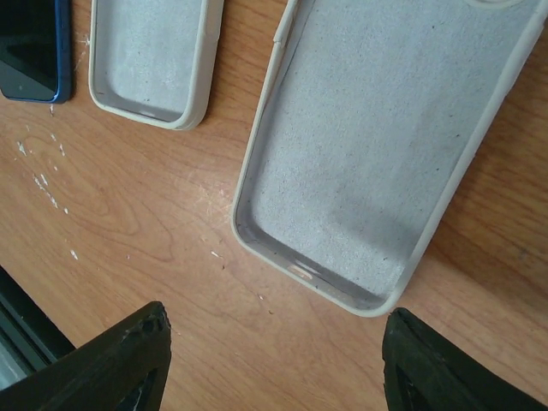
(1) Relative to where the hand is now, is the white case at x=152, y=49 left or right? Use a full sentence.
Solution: Relative to my fingers, the white case at x=152, y=49 is on my left.
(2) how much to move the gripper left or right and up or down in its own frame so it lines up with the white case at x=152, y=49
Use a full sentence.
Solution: The in-plane displacement from the gripper axis to the white case at x=152, y=49 amounts to 6.2 cm left and 6.5 cm up.
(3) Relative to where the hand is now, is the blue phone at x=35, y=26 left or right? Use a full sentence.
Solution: Relative to my fingers, the blue phone at x=35, y=26 is on my left.
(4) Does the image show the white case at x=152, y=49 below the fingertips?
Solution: No.
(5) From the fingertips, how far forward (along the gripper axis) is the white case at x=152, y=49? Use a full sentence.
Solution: The approach depth from the fingertips to the white case at x=152, y=49 is about 10.7 cm.
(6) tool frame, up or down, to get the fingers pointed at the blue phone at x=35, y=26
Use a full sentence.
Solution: In the gripper's frame, the vertical direction toward the blue phone at x=35, y=26 is up.
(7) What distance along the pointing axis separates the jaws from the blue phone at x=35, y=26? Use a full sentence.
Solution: Projected onto the approach axis, the distance from the fingertips to the blue phone at x=35, y=26 comes to 15.1 cm.
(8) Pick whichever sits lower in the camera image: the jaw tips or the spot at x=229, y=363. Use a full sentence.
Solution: The spot at x=229, y=363 is lower in the camera image.
